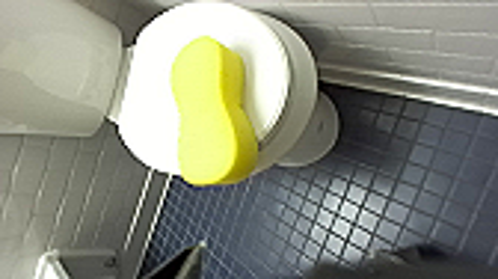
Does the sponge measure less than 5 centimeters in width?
no
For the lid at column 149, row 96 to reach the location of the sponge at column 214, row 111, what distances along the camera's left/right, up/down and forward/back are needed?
17.6 centimeters to the right, 6.2 centimeters down, 22.7 centimeters back
